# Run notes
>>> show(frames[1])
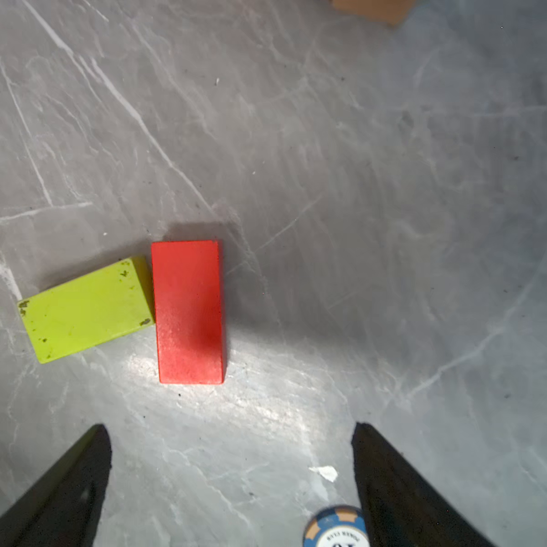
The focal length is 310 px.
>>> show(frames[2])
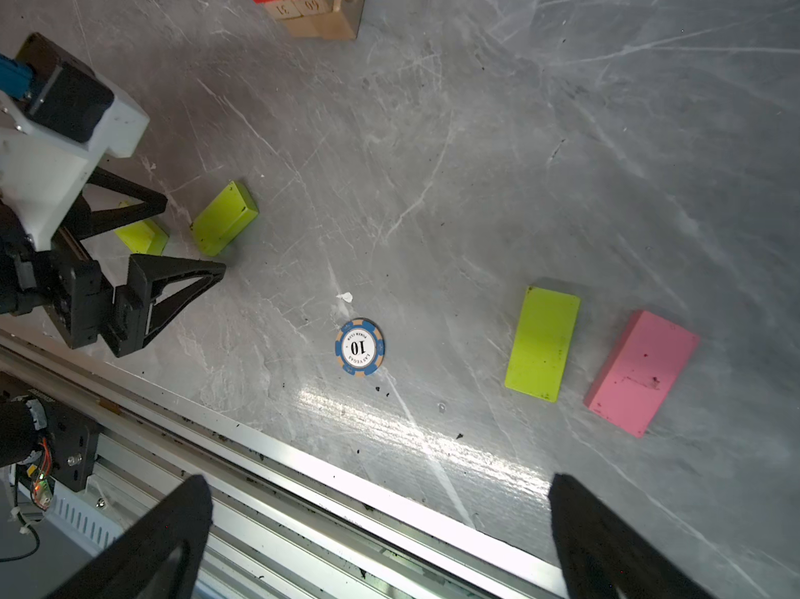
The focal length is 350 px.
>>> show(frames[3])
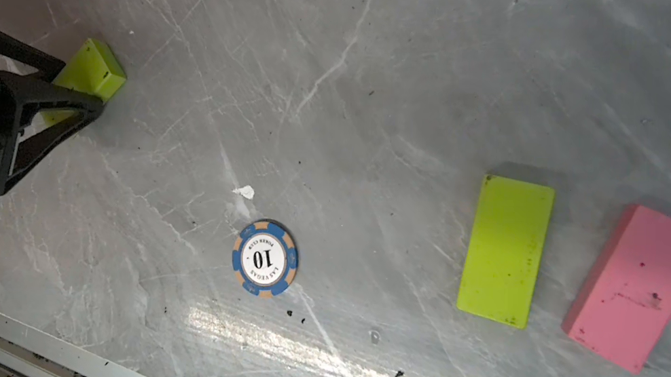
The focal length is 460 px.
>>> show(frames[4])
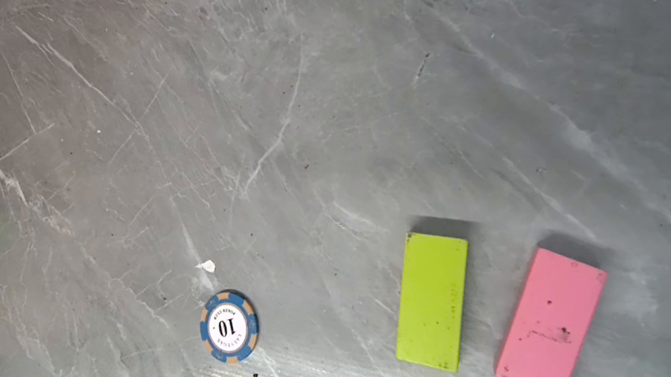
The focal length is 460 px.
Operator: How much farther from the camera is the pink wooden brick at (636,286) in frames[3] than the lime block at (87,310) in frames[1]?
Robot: 1.8 in
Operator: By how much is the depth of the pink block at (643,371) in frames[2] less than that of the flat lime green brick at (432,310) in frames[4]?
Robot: 1.5 in
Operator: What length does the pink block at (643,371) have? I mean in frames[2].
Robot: about 2.4 in
